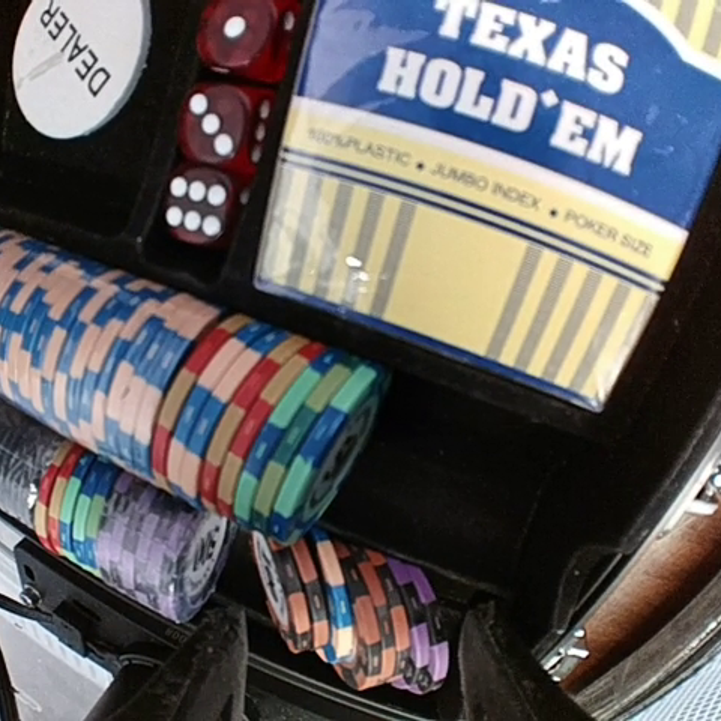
Please report the offset of the red dice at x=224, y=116 from the fingertips as a signed x, y, z triple in inches along the camera axes x right, y down, z forward.

(-0.9, -3.9, -0.5)

where's the white dealer disc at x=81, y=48 relative to the fingertips? xyz in inches, axes x right, y down, z forward

(-2.5, -5.1, -0.1)

